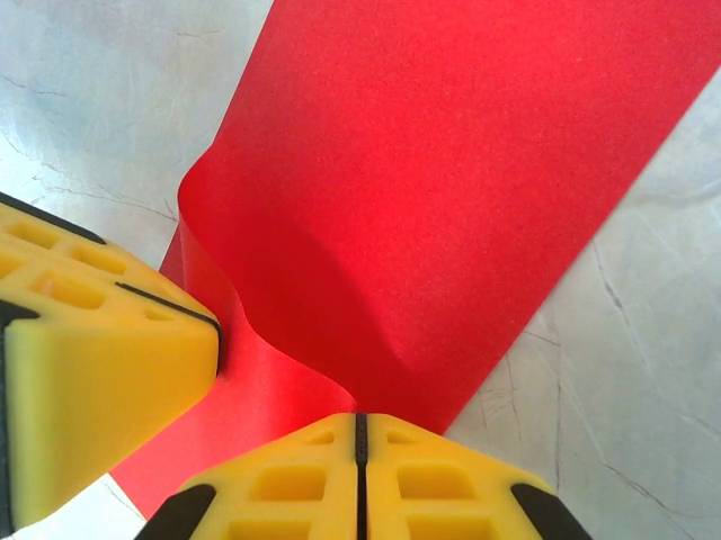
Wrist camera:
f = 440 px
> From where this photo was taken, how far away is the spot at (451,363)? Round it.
Maybe 10 centimeters.
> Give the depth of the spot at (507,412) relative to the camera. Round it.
9 centimeters.
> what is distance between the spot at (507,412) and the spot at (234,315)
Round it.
Around 7 centimeters.
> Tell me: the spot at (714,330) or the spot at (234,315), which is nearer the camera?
Going with the spot at (714,330).
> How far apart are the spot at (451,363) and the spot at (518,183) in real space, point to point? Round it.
I get 4 centimeters.
